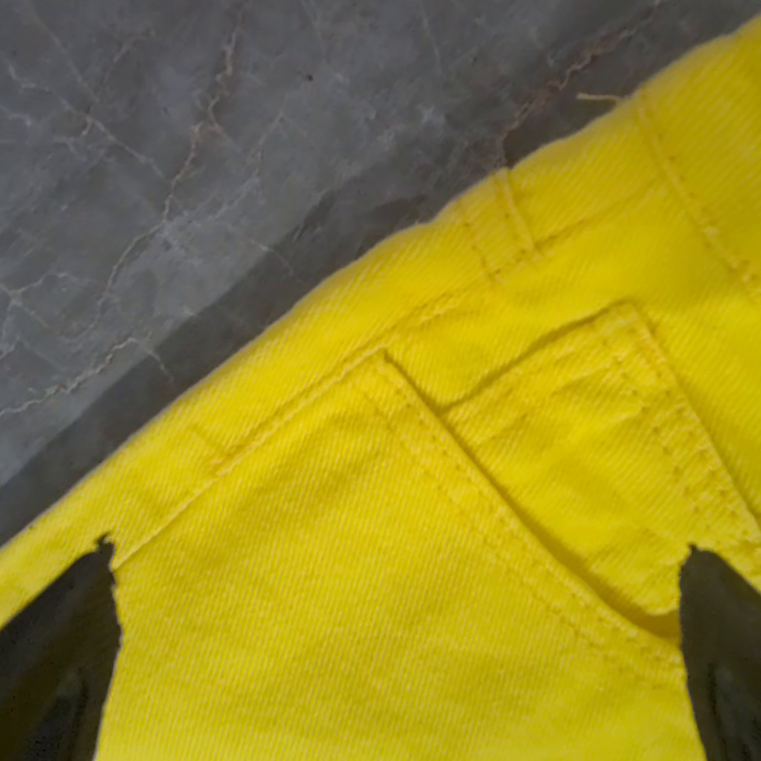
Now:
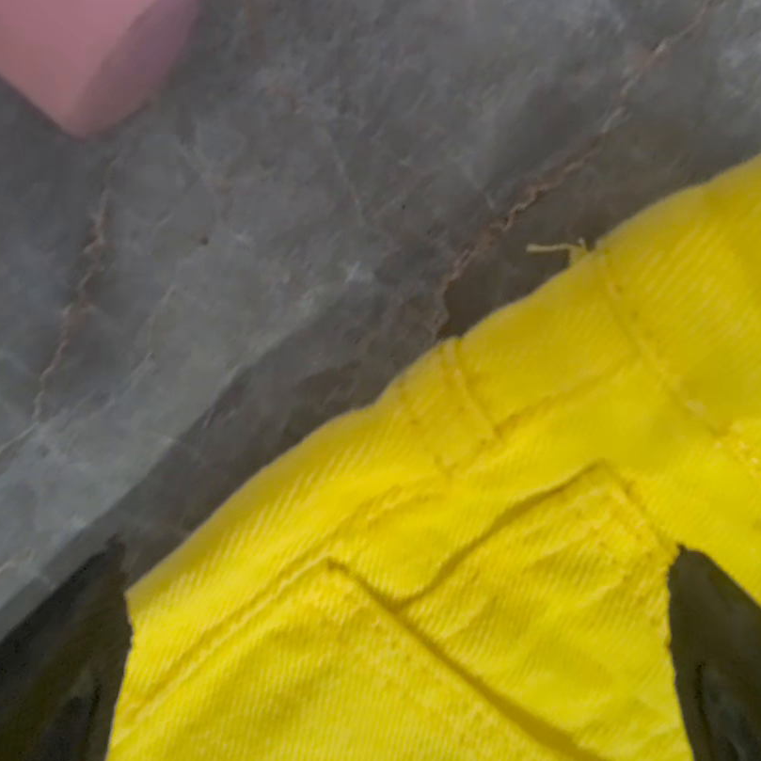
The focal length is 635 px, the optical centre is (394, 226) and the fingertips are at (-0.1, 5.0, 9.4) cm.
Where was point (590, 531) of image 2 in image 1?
[614, 361]
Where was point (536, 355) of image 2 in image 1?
[576, 171]
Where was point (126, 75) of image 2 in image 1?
out of view
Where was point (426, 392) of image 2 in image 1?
[478, 202]
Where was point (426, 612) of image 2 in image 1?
[464, 417]
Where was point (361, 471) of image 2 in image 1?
[419, 266]
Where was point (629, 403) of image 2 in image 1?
[655, 228]
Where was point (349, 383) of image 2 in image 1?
[416, 212]
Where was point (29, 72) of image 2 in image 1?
out of view
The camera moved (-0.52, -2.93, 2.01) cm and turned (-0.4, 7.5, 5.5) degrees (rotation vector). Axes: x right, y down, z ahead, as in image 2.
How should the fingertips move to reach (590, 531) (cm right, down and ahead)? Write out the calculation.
Match in image 1: (614, 361)
Lens distortion: small
Corrected for the turn = (614, 361) rotated by (0.4, -7.5, -5.5) degrees = (535, 335)
Disparity in y = 335 - 531 = -196 px
Pixels from centre = 335 - 226 = 109 px
Depth = (focal length * move down - pixels from centre * move ahead) / disparity = (635 * (-2.93) - 109 * 2.01) / (-196) = (-1860.55 - 219.09) / (-196) = -2079.64 / (-196) = 10.6 cm
Right of the camera ≈ 3.3 cm
Down from the camera ≈ 4.8 cm
Offset = (right, down, depth) - fingertips = (3.3, 4.8, 10.6) - (-0.1, 5.0, 9.4) = (3.4, -0.2, 1.2) cm
Is that point where the fingertips would close? maybe
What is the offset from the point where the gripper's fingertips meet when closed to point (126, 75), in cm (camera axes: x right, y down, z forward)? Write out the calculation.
Match in image 1: out of view, so can't triangulate
Depth ≈ 8.4 cm
Right of the camera = (x - centre x) * depth / focal length = (126 - 394) * 8.4 / 635 = -3.5 cm
Down from the camera = (y - centre y) * depth / focal length = (75 - 226) * 8.4 / 635 = -2.0 cm
Offset = (right, down, depth) - fingertips = (-3.5, -2.0, 8.4) - (-0.1, 5.0, 9.4) = (-3.4, -7.0, -1.0) cm
Is that point where the fingertips would close? no
